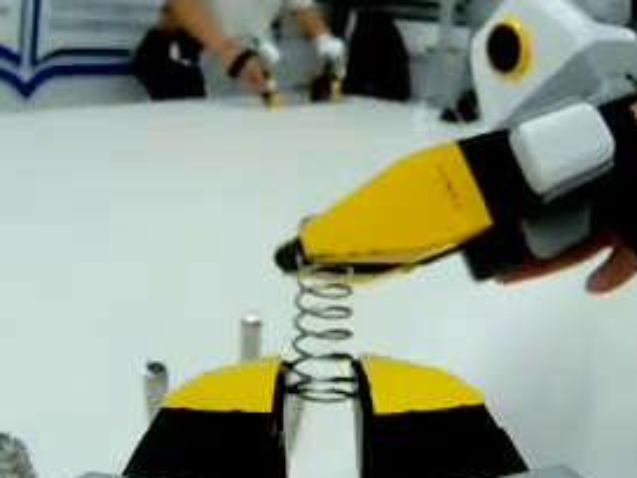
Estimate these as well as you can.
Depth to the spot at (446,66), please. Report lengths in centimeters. 222.4 cm or so.
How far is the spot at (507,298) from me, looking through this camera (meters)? The spot at (507,298) sits about 0.425 m away.
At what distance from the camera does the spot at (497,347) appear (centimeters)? I'd estimate 35.2 cm.
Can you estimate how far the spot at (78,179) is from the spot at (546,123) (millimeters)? Looks like 602 mm.
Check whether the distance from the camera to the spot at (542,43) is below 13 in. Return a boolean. true
